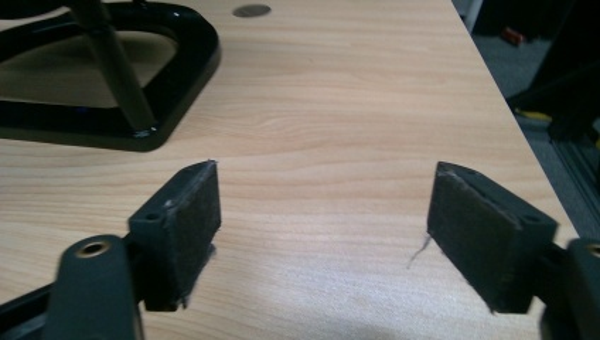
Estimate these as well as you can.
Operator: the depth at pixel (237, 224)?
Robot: 0.163 metres.
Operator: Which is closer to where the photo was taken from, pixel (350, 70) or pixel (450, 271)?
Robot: Pixel (450, 271).
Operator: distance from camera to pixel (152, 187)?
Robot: 0.183 metres.
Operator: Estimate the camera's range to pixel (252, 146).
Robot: 0.206 metres.
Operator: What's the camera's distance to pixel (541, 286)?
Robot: 0.066 metres.
